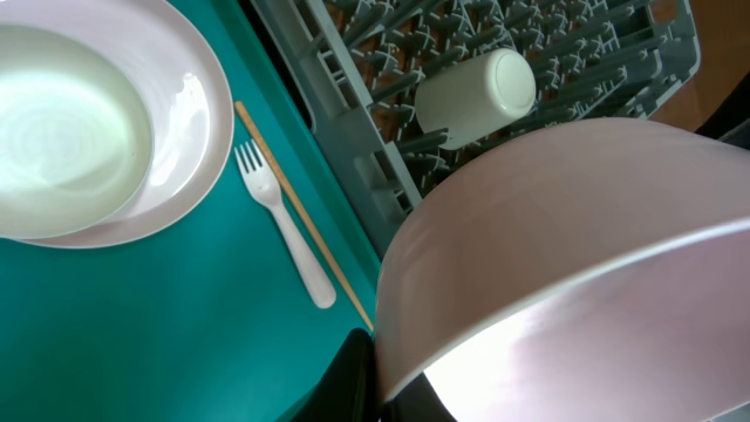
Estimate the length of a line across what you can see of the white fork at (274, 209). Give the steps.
Physical size ≈ 15.9 cm
Edge pixels: (241, 146), (327, 307)
Apparent size = √((327 - 241)² + (307 - 146)²) = 183 px
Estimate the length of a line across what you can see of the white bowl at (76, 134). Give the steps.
Physical size ≈ 12.3 cm
Edge pixels: (76, 42), (76, 231)
Apparent size = 231 - 42 = 189 px
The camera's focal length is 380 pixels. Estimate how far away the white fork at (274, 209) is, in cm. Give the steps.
Distance from the camera = focal length × physical size / apparent size = 380 × 15.9 / 183 = 33.0 cm
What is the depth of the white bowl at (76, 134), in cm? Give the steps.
Distance from the camera = focal length × physical size / apparent size = 380 × 12.3 / 189 = 24.7 cm
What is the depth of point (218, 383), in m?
0.308
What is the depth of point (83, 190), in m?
0.259
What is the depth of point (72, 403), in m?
0.263
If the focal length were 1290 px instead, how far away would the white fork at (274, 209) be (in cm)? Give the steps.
Distance from the camera = focal length × physical size / apparent size = 1290 × 15.9 / 183 = 112.1 cm
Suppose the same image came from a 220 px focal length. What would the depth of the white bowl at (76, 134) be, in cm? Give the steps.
Distance from the camera = focal length × physical size / apparent size = 220 × 12.3 / 189 = 14.3 cm
